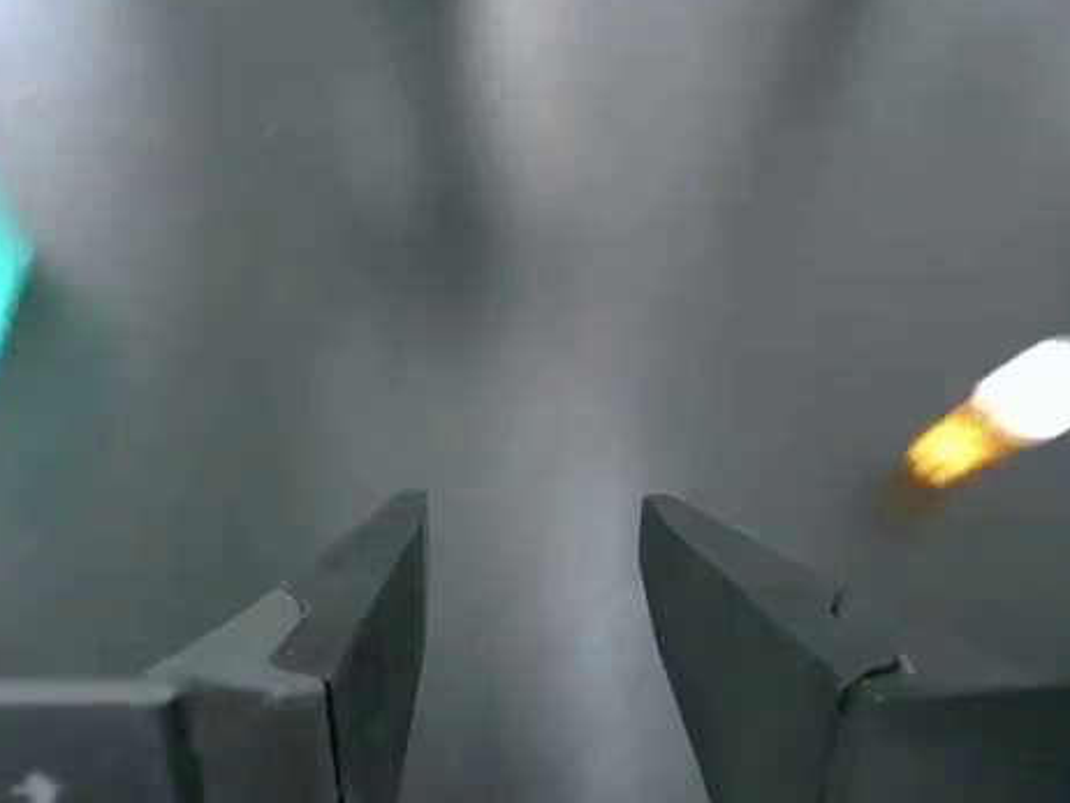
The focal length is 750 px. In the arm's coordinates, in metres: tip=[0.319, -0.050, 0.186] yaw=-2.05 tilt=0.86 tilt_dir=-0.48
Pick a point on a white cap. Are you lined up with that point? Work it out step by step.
White cap: at (1052, 387)
Going straight down, the gripper lands at: (502, 700)
Error right in the picture ≈ 0.180 m
Error up in the picture ≈ 0.083 m
Picture right, in the arm's axes = (cos(yaw), sin(yaw)) = (cos(-2.05), sin(-2.05)) = (-0.461, -0.887)
Picture up, in the arm's axes = (-sin(yaw), cos(yaw)) = (0.887, -0.461)
Move = error right * picture right + error up * picture up = 0.180 * (-0.461, -0.887) + 0.083 * (0.887, -0.461) = (-0.009, -0.198) m
Target = tip + move = (0.319, -0.050) + (-0.009, -0.198) = (0.310, -0.248) m
Length of the move = sqrt((-0.009)^2 + (-0.198)^2) = 0.198 m
Lined up (within 0.02 m)? 0.198 >= 0.02, so no
